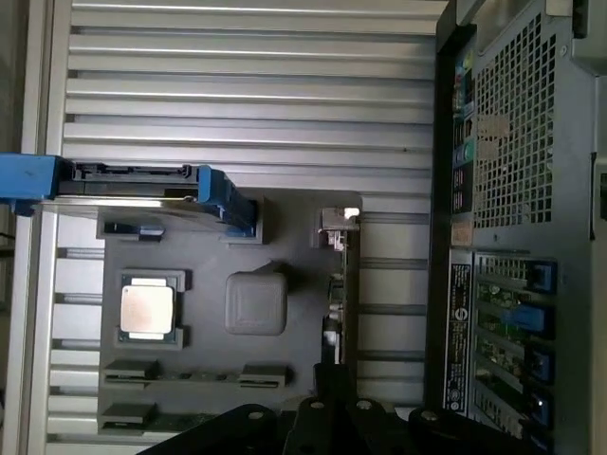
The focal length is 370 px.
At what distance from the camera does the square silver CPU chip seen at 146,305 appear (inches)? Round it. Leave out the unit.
12
